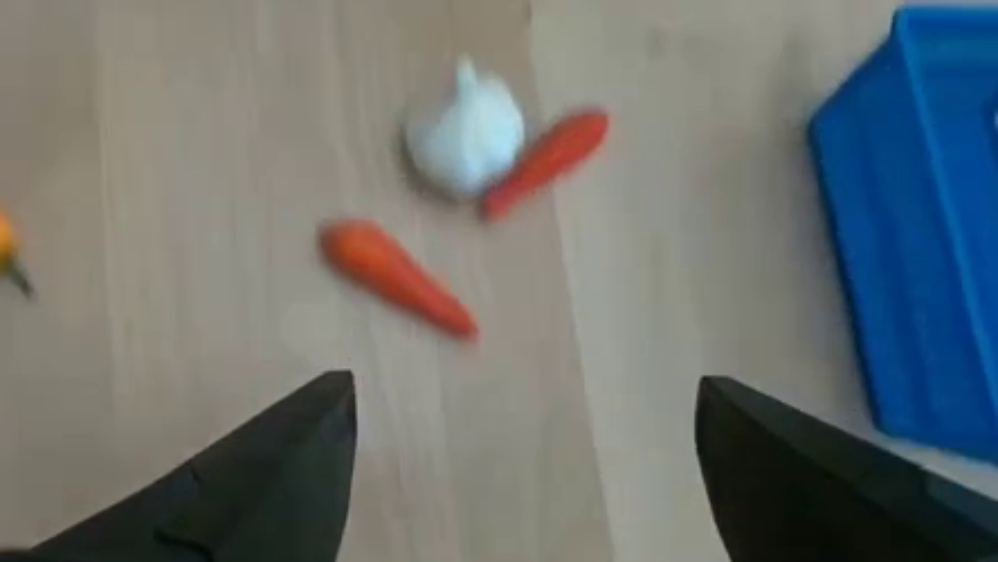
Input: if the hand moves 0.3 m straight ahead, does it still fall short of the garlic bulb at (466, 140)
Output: nope
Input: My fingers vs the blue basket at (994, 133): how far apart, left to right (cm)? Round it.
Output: Looks like 21 cm to the right.
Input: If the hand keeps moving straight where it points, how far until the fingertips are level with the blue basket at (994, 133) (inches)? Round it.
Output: Estimated 8 in.
